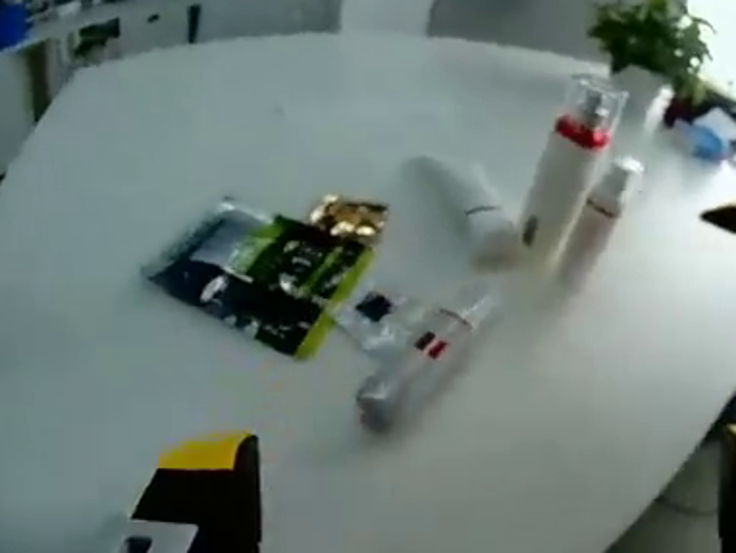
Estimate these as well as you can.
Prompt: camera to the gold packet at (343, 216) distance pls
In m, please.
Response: I'd say 0.362 meters.

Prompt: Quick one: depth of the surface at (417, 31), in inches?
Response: About 103.8 inches from the camera.

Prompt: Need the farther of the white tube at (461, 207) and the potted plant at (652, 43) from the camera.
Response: Looks like the potted plant.

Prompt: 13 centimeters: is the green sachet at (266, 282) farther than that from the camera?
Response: Yes.

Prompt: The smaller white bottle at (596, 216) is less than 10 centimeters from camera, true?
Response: No.

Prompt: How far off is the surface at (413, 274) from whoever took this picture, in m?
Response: 0.316 meters from the camera.

